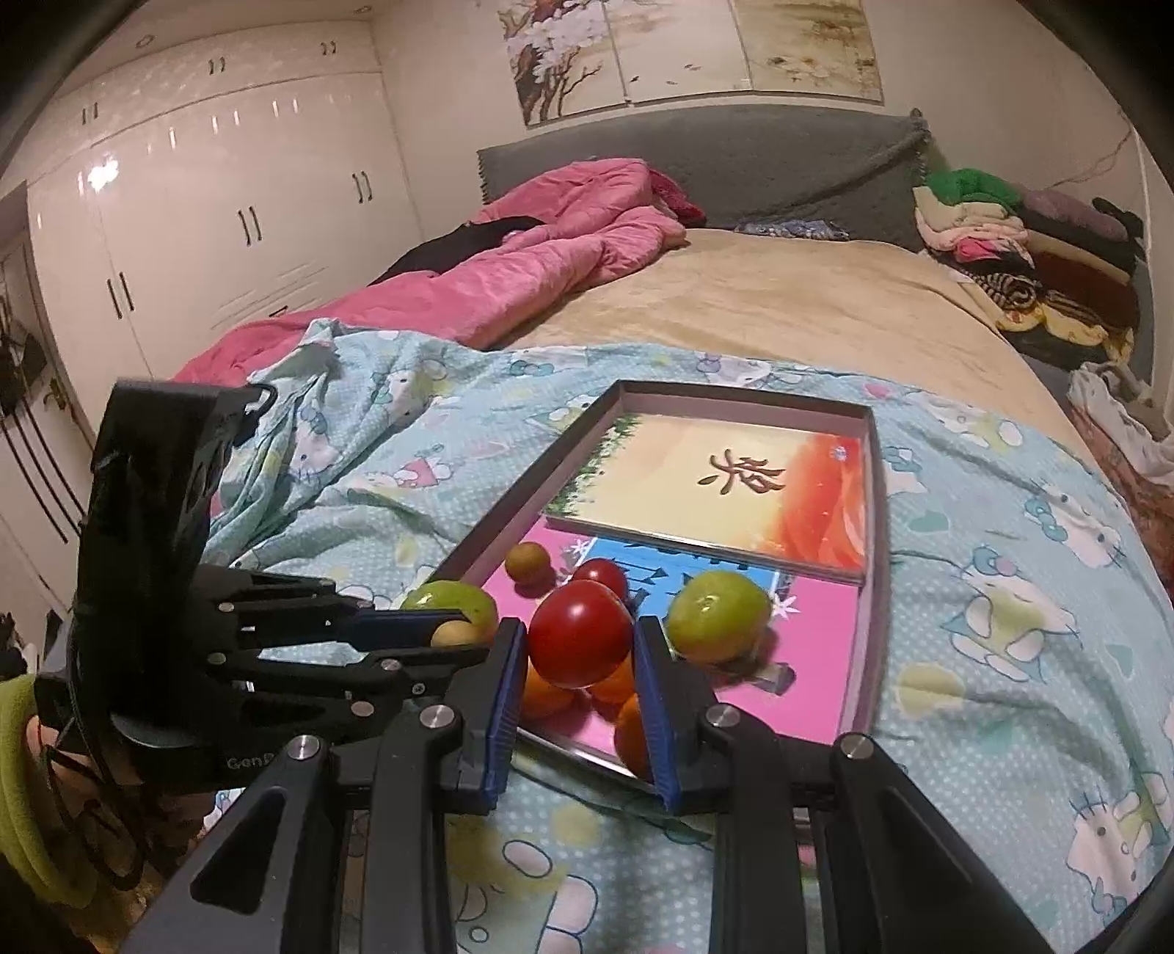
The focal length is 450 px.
Across, is the red tomato near (580, 630) bigger than 69 mm?
No.

Compare the red tomato near (580, 630) with the light blue cartoon-print blanket near (360, 488): which one is closer to the camera?
red tomato

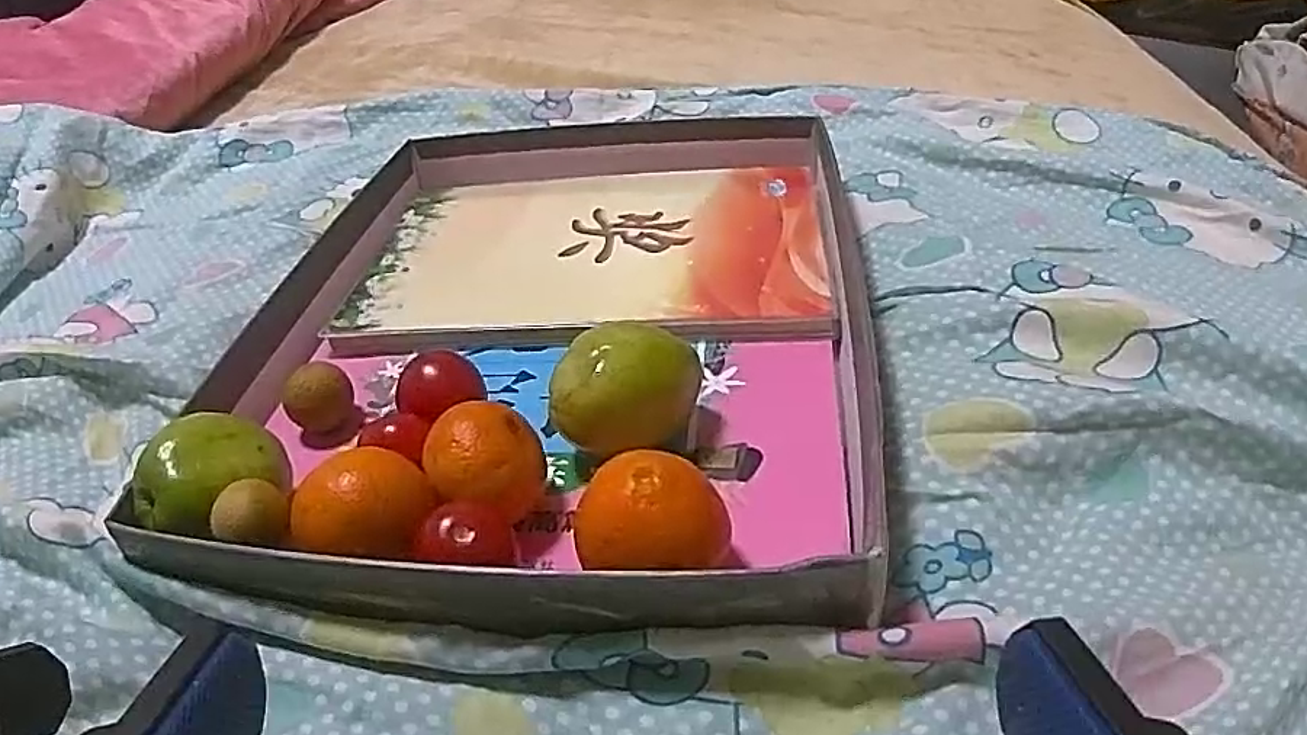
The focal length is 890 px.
Across, is the orange near (649, 510) bigger than 20 mm?
Yes.

